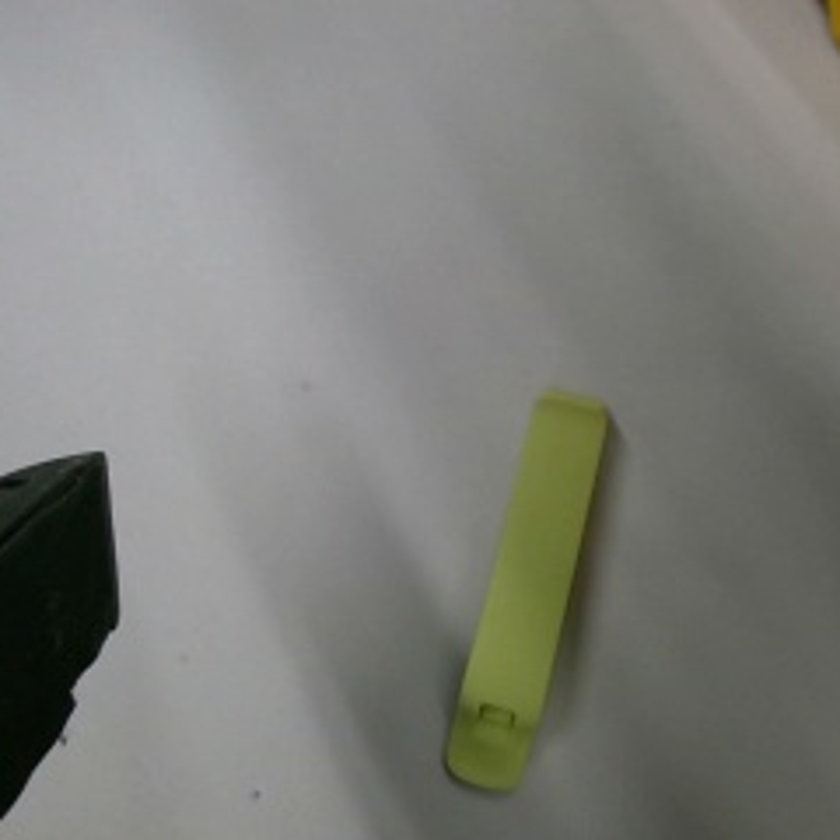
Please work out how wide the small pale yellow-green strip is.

Roughly 0.013m.

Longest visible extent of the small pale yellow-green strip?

Roughly 0.067m.

